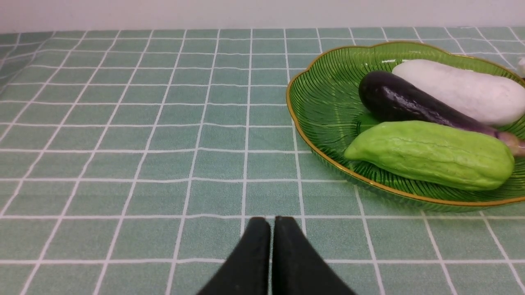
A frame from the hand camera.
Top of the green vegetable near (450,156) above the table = 0.05 m
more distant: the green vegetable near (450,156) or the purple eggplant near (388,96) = the purple eggplant
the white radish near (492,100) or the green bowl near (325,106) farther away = the green bowl
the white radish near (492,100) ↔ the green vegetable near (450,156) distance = 0.09 m
